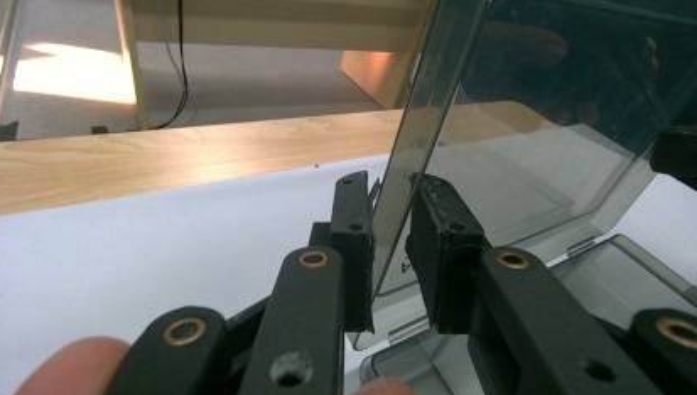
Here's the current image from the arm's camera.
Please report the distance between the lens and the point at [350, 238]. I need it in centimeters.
approximately 8 cm
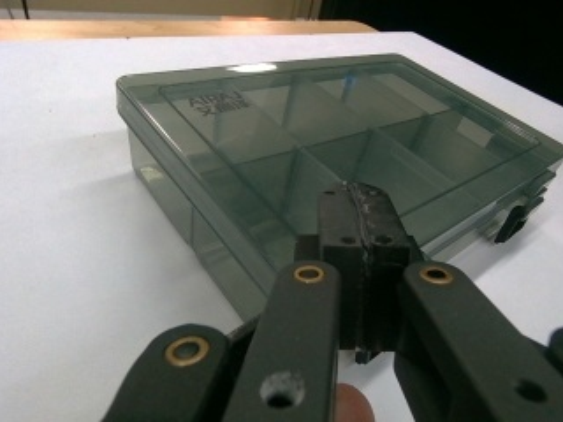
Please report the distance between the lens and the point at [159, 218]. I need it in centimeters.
approximately 17 cm
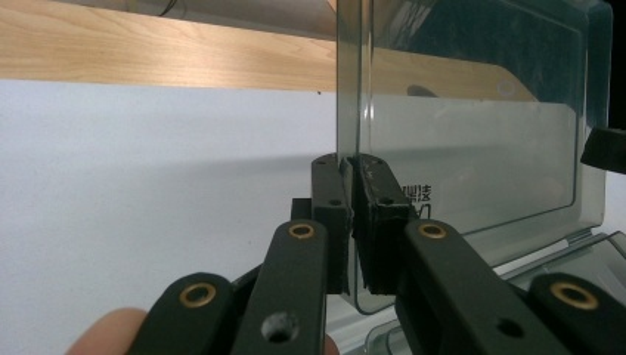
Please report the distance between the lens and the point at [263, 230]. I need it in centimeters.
approximately 15 cm
